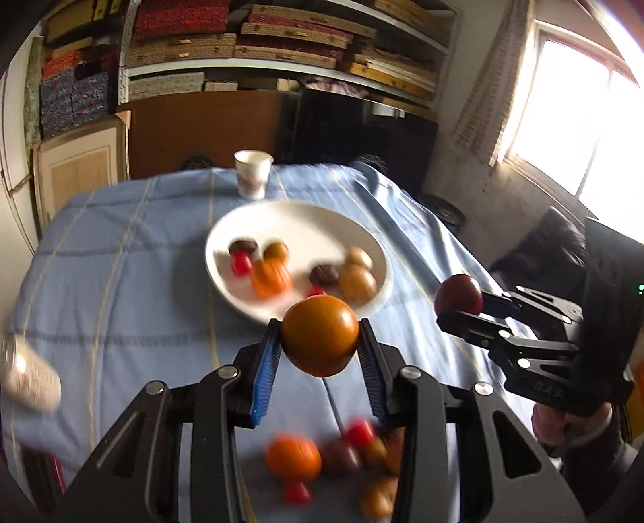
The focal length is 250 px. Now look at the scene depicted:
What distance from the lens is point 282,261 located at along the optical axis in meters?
0.321

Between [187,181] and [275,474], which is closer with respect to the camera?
[275,474]

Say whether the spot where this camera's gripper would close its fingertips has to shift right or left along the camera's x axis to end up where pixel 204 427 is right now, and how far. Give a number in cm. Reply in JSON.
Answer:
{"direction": "left", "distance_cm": 3.1}

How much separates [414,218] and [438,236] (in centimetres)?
7.8

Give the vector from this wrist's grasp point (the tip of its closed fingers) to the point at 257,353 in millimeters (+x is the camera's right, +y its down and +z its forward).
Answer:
(-24, 0, -38)

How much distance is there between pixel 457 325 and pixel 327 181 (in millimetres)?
525

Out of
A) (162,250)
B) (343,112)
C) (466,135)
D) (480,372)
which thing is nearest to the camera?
(480,372)

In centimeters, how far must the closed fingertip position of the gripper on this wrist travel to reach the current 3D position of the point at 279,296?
16.4

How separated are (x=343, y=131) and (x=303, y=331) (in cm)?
132.6

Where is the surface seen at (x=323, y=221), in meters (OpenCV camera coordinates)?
(0.009, -0.077, 0.429)

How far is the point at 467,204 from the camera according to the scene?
4.634ft

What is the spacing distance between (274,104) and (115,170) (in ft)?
2.821

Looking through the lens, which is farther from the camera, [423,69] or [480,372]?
[423,69]

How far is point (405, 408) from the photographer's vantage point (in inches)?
2.55

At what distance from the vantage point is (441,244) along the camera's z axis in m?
0.476

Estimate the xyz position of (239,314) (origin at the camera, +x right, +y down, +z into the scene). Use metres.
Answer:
(-0.094, 0.058, 0.279)

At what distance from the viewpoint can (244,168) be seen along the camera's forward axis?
42.8cm

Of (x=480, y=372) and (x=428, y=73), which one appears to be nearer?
(x=480, y=372)

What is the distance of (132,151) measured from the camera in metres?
0.867

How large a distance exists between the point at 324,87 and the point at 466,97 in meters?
0.936

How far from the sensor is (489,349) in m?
0.125

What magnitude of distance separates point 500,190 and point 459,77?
84.1 cm

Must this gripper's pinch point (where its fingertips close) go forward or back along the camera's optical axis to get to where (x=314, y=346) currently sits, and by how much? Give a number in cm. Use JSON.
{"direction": "back", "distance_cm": 2.7}

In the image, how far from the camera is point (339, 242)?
413 mm

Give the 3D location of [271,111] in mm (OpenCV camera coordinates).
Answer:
(-237, -779, 1069)

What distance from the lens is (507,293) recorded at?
0.530ft

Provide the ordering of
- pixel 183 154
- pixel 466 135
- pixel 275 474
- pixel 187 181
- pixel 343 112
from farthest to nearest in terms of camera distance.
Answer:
1. pixel 466 135
2. pixel 343 112
3. pixel 183 154
4. pixel 187 181
5. pixel 275 474
